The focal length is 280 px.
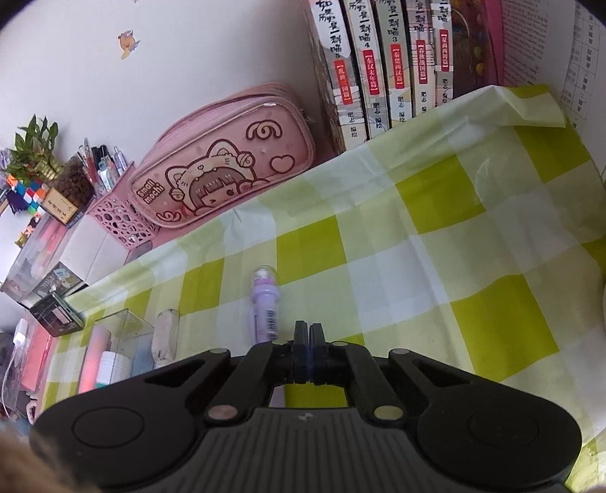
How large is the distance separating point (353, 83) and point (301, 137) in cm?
11.5

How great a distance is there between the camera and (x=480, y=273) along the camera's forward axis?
0.475 feet

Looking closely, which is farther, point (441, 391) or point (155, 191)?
point (155, 191)

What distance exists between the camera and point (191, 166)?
0.850 feet

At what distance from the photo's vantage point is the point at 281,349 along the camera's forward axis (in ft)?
0.32

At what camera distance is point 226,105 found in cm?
24.6

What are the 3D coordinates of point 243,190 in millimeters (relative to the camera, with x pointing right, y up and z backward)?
(-65, 78, -288)

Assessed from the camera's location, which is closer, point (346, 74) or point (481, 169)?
point (346, 74)

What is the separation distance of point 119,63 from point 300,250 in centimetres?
32.3

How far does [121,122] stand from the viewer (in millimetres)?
282

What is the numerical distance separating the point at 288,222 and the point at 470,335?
17.4 cm

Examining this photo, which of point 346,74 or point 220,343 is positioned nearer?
point 346,74

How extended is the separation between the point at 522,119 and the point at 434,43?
7.5 centimetres

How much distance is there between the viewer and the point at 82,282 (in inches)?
11.13

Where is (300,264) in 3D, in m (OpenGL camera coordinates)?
(-0.004, 0.000, -0.214)

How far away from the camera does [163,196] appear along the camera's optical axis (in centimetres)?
28.4

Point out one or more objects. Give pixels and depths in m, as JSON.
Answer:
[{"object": "white eraser", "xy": [165, 336], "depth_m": 0.215}]

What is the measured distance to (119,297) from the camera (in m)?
0.30
